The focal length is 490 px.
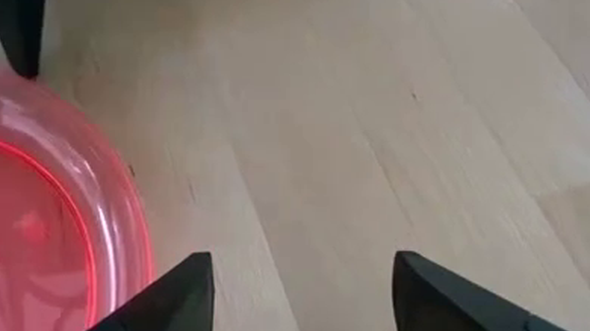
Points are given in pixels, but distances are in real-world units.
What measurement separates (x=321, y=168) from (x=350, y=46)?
0.189ft

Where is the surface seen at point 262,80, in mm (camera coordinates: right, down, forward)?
(-12, -30, 182)

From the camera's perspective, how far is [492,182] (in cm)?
17.4

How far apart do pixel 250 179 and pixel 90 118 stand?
0.191 ft

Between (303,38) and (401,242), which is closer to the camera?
(401,242)

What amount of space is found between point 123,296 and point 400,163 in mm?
100

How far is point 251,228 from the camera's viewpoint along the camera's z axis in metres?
0.151

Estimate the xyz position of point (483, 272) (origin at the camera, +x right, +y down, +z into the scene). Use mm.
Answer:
(58, 34, 156)

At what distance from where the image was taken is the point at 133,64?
0.581 ft

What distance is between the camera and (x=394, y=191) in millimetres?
166

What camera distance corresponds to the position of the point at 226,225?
150 millimetres

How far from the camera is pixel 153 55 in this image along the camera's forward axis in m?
0.180

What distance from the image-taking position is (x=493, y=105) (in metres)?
0.192

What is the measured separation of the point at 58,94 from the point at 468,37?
0.159 metres

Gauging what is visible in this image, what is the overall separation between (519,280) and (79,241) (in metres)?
0.135

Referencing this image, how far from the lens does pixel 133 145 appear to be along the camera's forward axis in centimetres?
15.9

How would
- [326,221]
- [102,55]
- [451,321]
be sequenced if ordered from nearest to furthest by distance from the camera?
[451,321], [326,221], [102,55]

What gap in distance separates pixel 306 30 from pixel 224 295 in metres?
0.110

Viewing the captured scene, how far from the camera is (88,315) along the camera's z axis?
0.129 m

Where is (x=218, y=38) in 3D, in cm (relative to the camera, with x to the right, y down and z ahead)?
(-2.9, -4.8, 18.9)

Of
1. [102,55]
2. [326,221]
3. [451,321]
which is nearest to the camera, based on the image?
[451,321]

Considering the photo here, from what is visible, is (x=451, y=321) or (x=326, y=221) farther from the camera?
(x=326, y=221)
